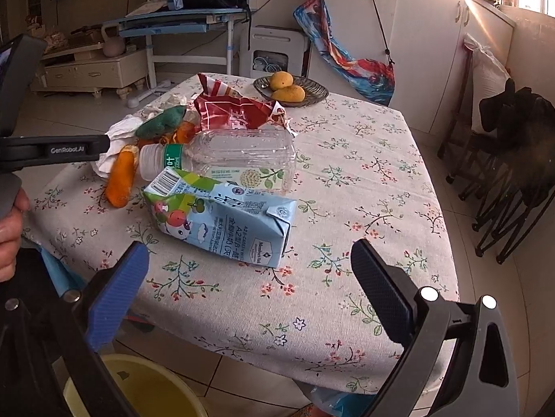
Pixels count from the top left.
Input: Check whether the width of the blue milk carton is under 3 cm. (Y/N)
Output: N.
Input: Given the blue milk carton and the fruit bowl, return the one farther from the camera.
Output: The fruit bowl.
